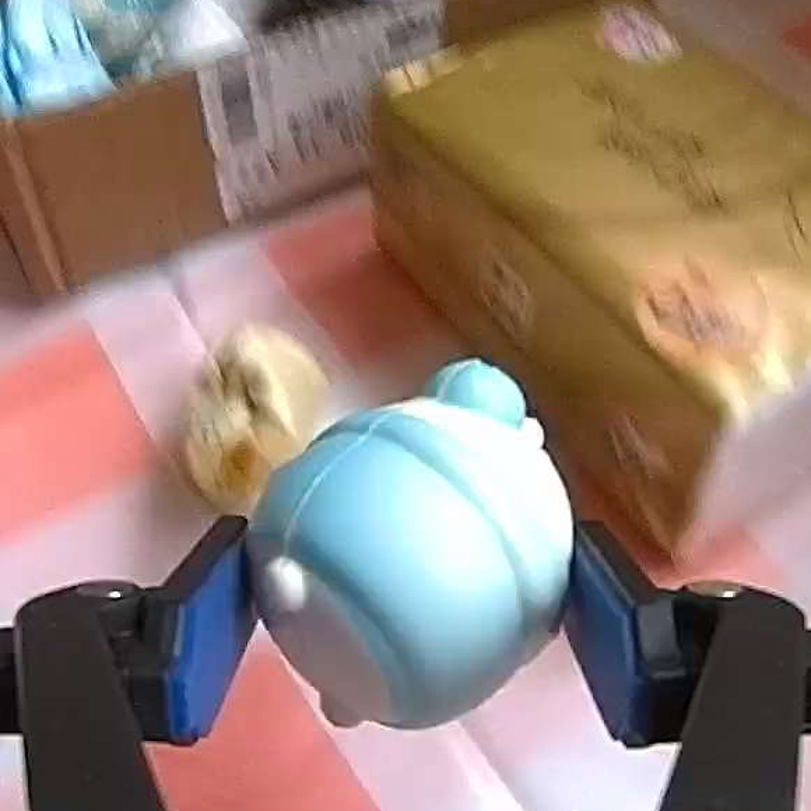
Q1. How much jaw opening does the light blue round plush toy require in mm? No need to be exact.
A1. ~42 millimeters

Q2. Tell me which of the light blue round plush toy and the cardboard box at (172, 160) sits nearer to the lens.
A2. the light blue round plush toy

